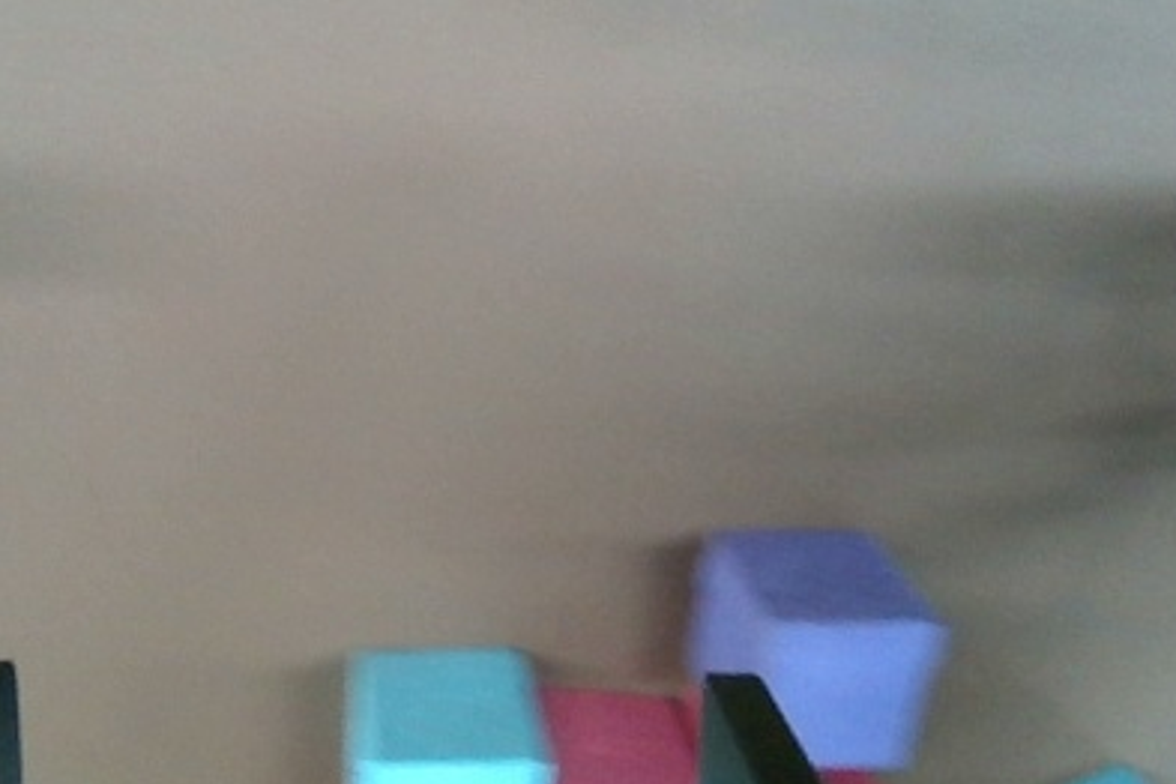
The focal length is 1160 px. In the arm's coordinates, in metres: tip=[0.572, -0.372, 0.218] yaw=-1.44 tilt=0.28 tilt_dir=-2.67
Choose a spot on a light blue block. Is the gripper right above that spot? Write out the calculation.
Light blue block: pixel (444, 767)
Going straight down, the gripper lands at: (334, 248)
Error right in the picture: about 0.028 m
Error up in the picture: about -0.168 m
Picture right, in the arm's axes = (cos(yaw), sin(yaw)) = (cos(-1.44), sin(-1.44)) = (0.130, -0.991)
Picture up, in the arm's axes = (-sin(yaw), cos(yaw)) = (0.991, 0.130)
Move = error right * picture right + error up * picture up = 0.028 * (0.130, -0.991) + (-0.168) * (0.991, 0.130) = (-0.163, -0.050) m
Target = tip + move = (0.572, -0.372) + (-0.163, -0.050) = (0.409, -0.422) m
Distance to move = sqrt((-0.163)^2 + (-0.050)^2) = 0.170 m
Lined up (within 0.02 m)? 0.170 >= 0.02, so no
